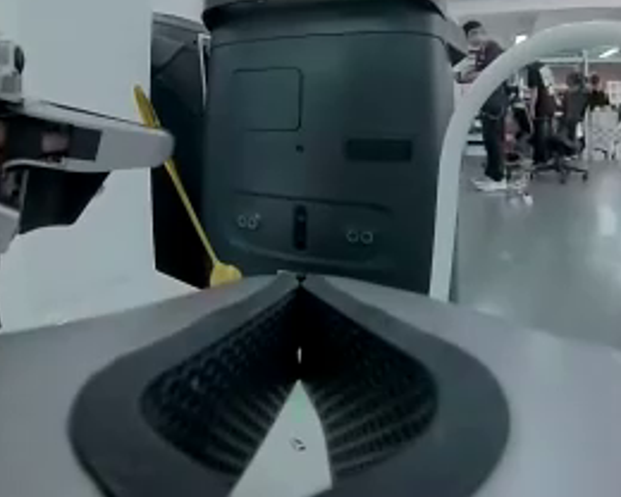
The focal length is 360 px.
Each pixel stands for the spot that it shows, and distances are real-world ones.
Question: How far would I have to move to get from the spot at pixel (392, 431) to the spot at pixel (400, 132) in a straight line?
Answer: The distance separating the spot at pixel (392, 431) and the spot at pixel (400, 132) is roughly 0.571 m.

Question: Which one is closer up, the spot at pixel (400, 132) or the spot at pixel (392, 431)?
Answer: From the camera's viewpoint, the closer of the spot at pixel (400, 132) and the spot at pixel (392, 431) is the spot at pixel (392, 431).

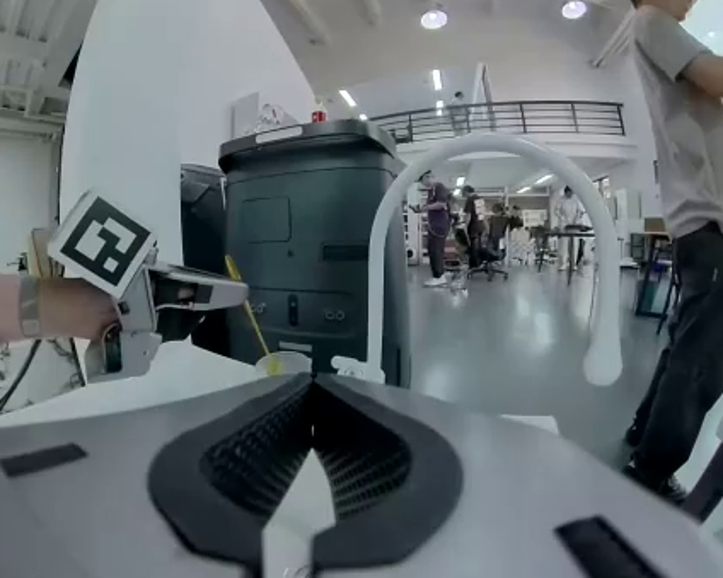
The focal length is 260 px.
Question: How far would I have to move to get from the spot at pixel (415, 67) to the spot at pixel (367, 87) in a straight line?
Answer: The distance separating the spot at pixel (415, 67) and the spot at pixel (367, 87) is roughly 1.151 m.

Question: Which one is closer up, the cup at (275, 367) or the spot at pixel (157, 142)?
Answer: From the camera's viewpoint, the closer of the cup at (275, 367) and the spot at pixel (157, 142) is the cup at (275, 367).

